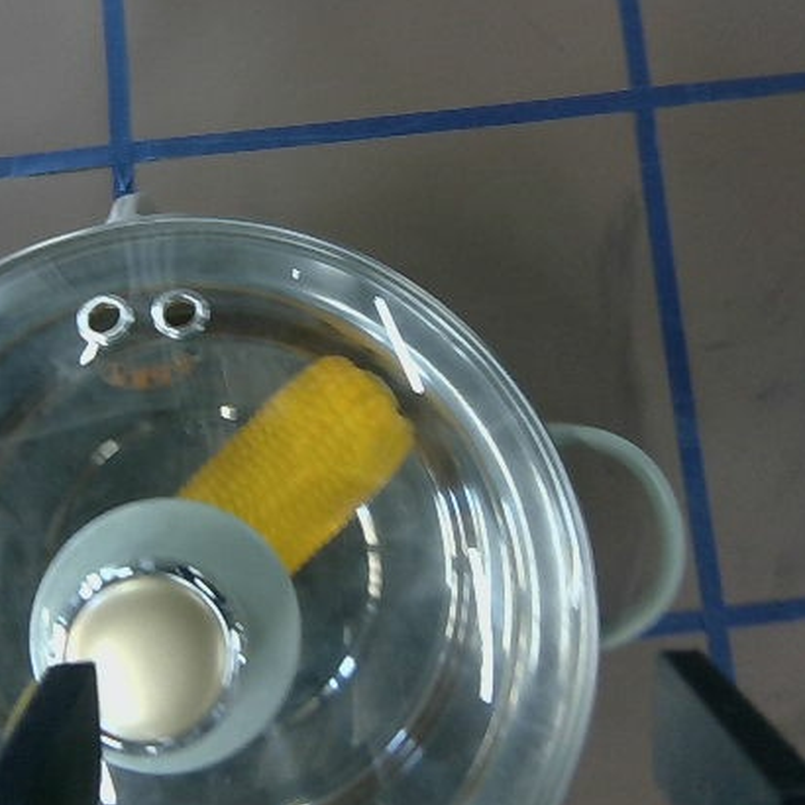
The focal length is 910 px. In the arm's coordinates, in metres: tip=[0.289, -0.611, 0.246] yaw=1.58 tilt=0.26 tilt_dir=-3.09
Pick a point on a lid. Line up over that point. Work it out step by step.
Lid: at (372, 593)
Where the gripper would land: (340, 574)
Gap right in the image ≈ 0.012 m
Gap up in the image ≈ -0.007 m
Image right, in the arm's axes = (cos(yaw), sin(yaw)) = (cos(1.58), sin(1.58)) = (-0.009, 1.000)
Image up, in the arm's axes = (-sin(yaw), cos(yaw)) = (-1.000, -0.009)
Move = gap right × image right + gap up × image up = 0.012 × (-0.009, 1.000) + (-0.007) × (-1.000, -0.009) = (0.007, 0.012) m
New position = tip + move = (0.289, -0.611) + (0.007, 0.012) = (0.296, -0.599) m
Length of the move = √(0.007² + 0.012²) = 0.014 m
Already lined up (within 0.02 m)? 0.014 < 0.02, so yes
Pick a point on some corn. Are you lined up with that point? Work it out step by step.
Corn: at (328, 438)
Where the gripper would land: (340, 574)
Gap right in the image ≈ -0.005 m
Gap up in the image ≈ 0.050 m
Image right, in the arm's axes = (cos(yaw), sin(yaw)) = (cos(1.58), sin(1.58)) = (-0.009, 1.000)
Image up, in the arm's axes = (-sin(yaw), cos(yaw)) = (-1.000, -0.009)
Move = gap right × image right + gap up × image up = -0.005 × (-0.009, 1.000) + 0.050 × (-1.000, -0.009) = (-0.050, -0.005) m
New position = tip + move = (0.289, -0.611) + (-0.050, -0.005) = (0.239, -0.616) m
Length of the move = √((-0.050)² + (-0.005)²) = 0.050 m
Lined up (within 0.02 m)? 0.050 ≥ 0.02, so no
